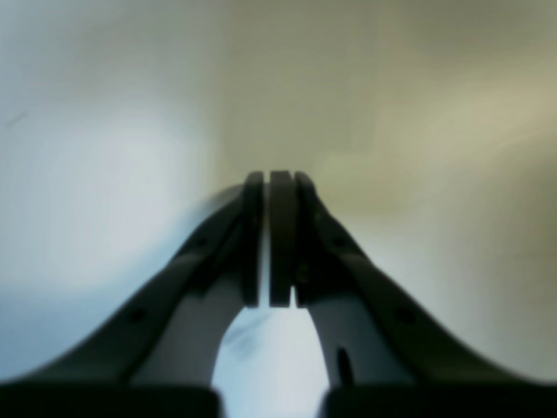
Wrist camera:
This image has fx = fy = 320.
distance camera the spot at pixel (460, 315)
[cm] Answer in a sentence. It's about 12.1 cm away.
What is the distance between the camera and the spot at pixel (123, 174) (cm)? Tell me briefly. Close to 12.9 cm.
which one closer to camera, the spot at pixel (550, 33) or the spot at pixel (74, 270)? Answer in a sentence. I'd say the spot at pixel (550, 33).
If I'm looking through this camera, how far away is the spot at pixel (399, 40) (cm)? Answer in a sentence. The depth is 11.8 cm.
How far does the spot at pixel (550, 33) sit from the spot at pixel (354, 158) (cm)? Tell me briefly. Somewhere around 8.2 cm.
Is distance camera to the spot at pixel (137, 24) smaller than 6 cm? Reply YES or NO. NO.
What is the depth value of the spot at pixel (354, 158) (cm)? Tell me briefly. 12.2 cm.
